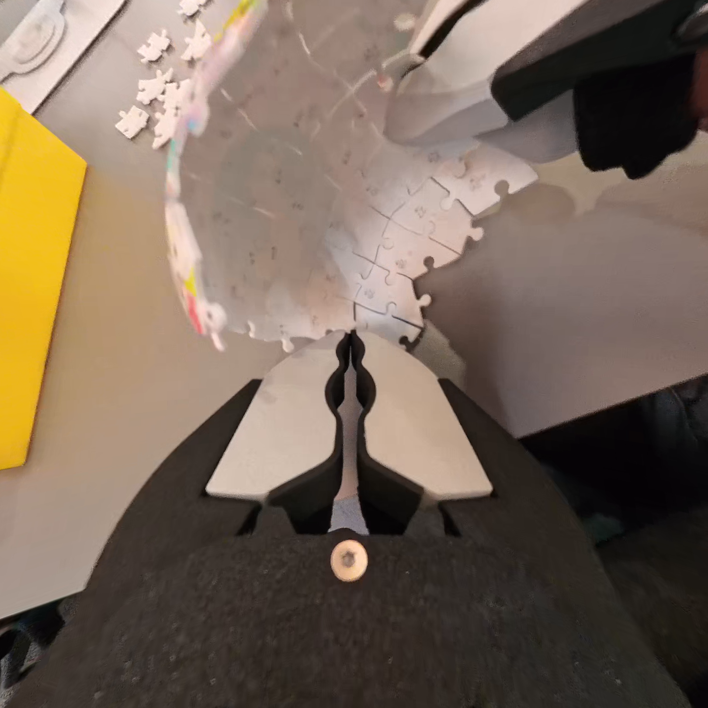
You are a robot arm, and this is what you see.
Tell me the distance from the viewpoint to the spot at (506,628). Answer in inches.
1.6 inches
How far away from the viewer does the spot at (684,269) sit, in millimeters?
131 millimeters
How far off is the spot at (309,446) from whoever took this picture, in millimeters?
73 millimeters
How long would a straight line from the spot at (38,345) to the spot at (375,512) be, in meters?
0.276 meters
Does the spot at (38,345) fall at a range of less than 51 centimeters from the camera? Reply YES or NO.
YES
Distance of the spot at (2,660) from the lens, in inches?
31.3 inches
